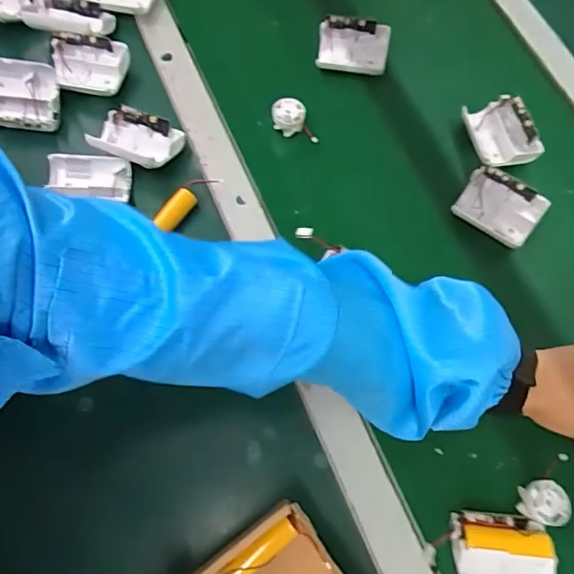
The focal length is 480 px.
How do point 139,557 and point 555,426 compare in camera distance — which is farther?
point 139,557

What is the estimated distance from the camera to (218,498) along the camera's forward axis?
1.550ft

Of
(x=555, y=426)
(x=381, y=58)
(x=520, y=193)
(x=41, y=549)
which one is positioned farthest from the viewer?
(x=381, y=58)

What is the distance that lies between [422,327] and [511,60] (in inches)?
17.31

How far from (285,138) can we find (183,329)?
346mm

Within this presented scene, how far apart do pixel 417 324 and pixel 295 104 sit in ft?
1.04

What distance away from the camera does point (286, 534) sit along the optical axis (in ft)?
1.30

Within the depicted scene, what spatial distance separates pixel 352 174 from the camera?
1.701 ft

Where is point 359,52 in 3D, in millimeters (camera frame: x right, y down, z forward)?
(88, -285, 587)

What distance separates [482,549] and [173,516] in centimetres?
27.8

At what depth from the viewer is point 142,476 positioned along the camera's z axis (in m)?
0.48

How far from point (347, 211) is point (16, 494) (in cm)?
43.0

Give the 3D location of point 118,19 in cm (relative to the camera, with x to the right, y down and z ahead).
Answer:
(-20.1, -31.9, 57.5)

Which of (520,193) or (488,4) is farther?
(488,4)

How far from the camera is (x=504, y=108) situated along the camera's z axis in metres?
0.56

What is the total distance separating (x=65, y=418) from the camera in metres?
0.48

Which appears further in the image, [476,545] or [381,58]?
[381,58]

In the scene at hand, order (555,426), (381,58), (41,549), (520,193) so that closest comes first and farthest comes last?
(555,426)
(41,549)
(520,193)
(381,58)

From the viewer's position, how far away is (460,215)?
0.52 m

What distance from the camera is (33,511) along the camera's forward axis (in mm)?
454

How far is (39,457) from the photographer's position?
1.542 ft

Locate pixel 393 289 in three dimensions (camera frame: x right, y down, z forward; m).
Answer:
(0.072, 0.002, 0.329)

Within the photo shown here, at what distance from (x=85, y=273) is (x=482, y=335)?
0.25 meters
